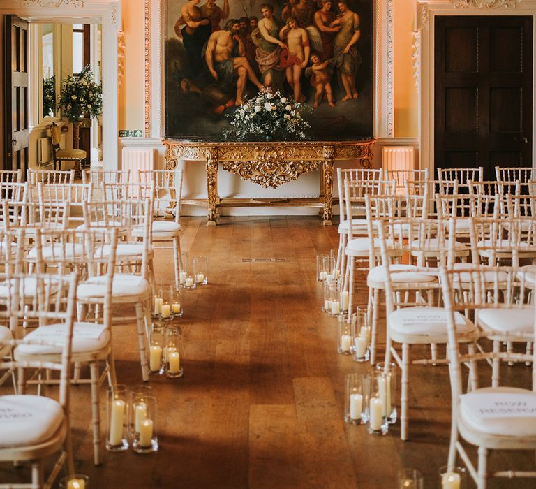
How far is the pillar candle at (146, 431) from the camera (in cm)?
389.6
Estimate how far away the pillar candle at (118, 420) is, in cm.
389.5
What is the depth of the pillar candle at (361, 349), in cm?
534.8
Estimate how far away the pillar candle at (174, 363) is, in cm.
500.8
